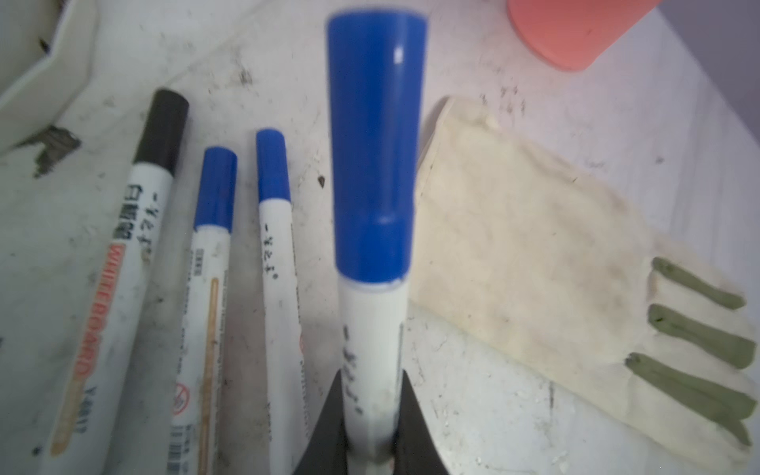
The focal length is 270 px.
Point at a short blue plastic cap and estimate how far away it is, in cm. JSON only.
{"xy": [220, 160], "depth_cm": 11.4}
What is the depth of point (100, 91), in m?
0.120
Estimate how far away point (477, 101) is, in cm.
18.7
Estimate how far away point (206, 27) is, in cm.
14.4
